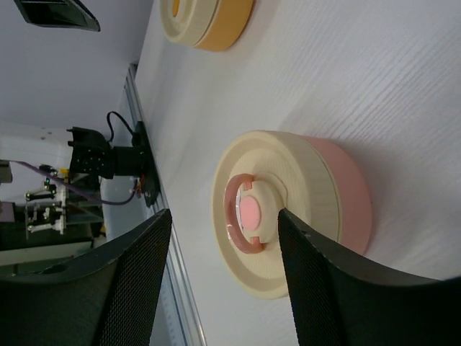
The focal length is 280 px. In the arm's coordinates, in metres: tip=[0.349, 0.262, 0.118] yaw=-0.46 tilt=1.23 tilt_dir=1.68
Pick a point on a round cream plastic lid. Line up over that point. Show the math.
Round cream plastic lid: at (277, 172)
Going straight down, the gripper lands at: (340, 207)
Error right in the image ≈ -0.005 m
Error up in the image ≈ 0.023 m
Image right, in the arm's axes = (cos(yaw), sin(yaw)) = (cos(-0.46), sin(-0.46)) = (0.896, -0.444)
Image up, in the arm's axes = (-sin(yaw), cos(yaw)) = (0.444, 0.896)
Move = error right × image right + error up × image up = -0.005 × (0.896, -0.444) + 0.023 × (0.444, 0.896) = (0.006, 0.023) m
Target = tip + move = (0.349, 0.262) + (0.006, 0.023) = (0.355, 0.285) m
Length of the move = √(0.006² + 0.023²) = 0.024 m
Lined up before the move (within 0.02 m)? 0.024 ≥ 0.02, so no
